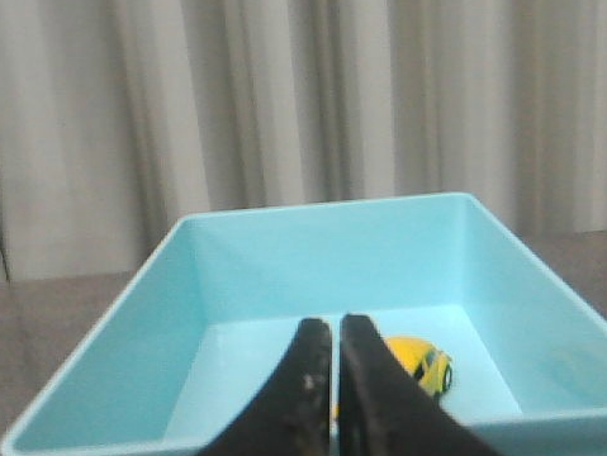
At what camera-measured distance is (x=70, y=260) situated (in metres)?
0.706

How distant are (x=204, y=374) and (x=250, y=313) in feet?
0.282

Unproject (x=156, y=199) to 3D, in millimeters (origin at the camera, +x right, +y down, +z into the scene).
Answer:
(-166, -32, 715)

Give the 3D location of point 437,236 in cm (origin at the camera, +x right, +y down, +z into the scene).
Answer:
(11.1, 0.7, 51.3)

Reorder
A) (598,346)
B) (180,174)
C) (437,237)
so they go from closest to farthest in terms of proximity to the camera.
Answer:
(598,346), (437,237), (180,174)

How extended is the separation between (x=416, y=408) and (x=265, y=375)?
0.379 m

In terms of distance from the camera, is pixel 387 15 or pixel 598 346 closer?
pixel 598 346

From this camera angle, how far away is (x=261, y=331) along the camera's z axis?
513mm

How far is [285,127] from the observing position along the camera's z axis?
0.680 m

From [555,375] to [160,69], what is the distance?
19.56 inches

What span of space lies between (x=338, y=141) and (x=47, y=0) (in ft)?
1.071

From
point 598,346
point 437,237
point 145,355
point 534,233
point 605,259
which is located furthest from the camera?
point 534,233

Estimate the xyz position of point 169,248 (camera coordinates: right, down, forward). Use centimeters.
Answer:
(-9.5, 1.5, 45.0)

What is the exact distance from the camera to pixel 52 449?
25.2cm

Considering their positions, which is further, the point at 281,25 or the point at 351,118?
the point at 351,118

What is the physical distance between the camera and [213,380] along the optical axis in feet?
1.465

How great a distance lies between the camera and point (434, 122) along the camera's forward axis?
2.365 feet

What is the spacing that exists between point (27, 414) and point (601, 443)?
8.23 inches

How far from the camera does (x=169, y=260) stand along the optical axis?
0.446 meters

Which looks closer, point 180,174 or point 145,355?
point 145,355

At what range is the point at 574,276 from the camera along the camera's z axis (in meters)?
0.586

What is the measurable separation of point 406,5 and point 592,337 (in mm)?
482

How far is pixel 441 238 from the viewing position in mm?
513
